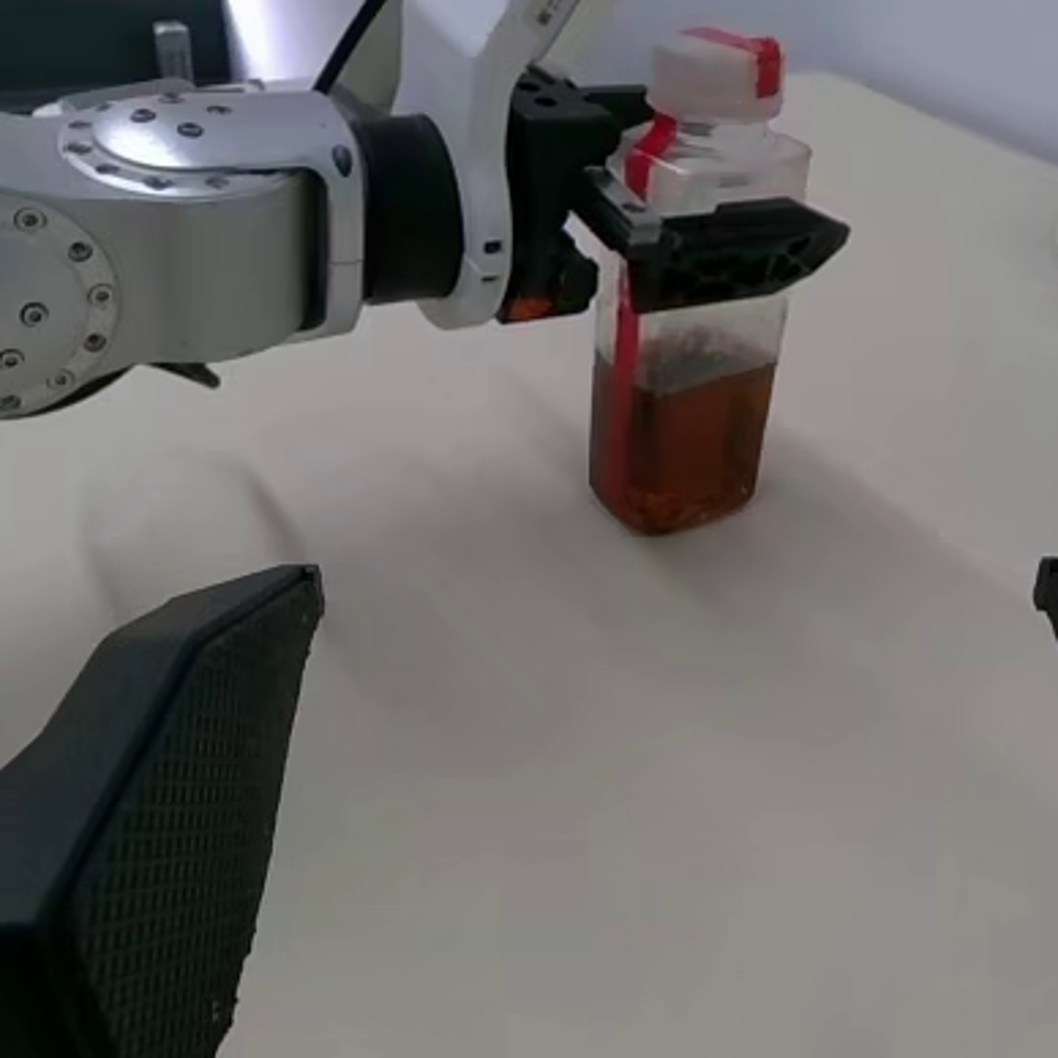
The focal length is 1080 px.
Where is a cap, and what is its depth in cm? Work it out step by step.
Location: (713, 72)
Endpoints: (653, 71), (781, 78)
Apparent span = √((781 - 653)² + (78 - 71)²) = 128 px
Actual span ≈ 3.8 cm
Depth = focal length · actual span / apparent span = 1080 · 3.8 / 128 = 32.1 cm
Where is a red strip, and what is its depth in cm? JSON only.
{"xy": [762, 47], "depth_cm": 31.4}
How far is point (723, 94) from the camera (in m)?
0.311
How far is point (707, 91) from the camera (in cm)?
31.0
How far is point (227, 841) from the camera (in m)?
0.077
